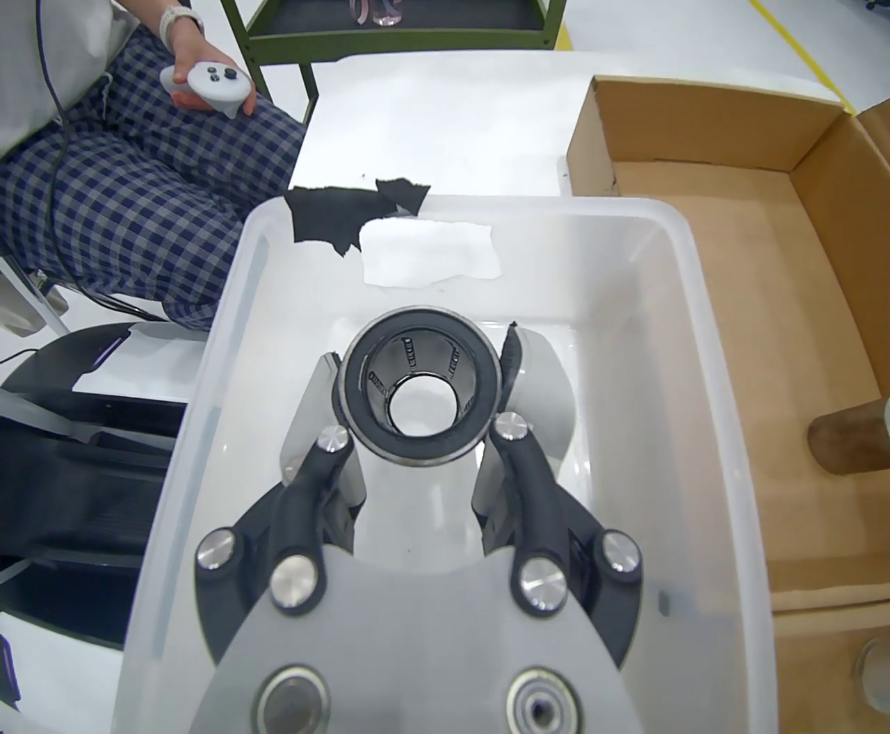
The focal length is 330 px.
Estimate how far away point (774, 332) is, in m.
0.210
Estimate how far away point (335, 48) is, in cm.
66.6
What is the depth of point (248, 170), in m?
0.438
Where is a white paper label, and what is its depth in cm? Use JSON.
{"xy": [432, 254], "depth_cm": 17.4}
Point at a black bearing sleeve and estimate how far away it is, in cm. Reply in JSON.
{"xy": [421, 387], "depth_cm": 21.7}
